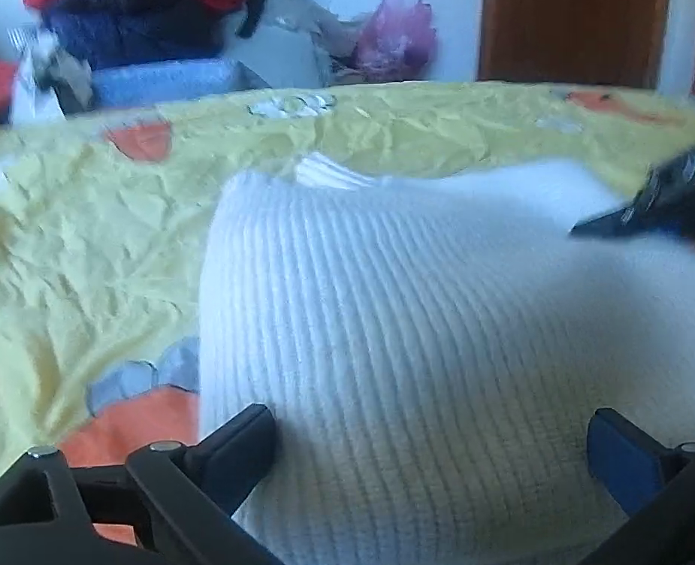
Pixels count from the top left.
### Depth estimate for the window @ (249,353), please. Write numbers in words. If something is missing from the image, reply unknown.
unknown

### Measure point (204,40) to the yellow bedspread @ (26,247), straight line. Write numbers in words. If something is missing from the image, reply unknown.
one thousand four hundred thirty-two millimetres

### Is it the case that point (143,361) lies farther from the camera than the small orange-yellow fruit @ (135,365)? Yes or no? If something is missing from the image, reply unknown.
unknown

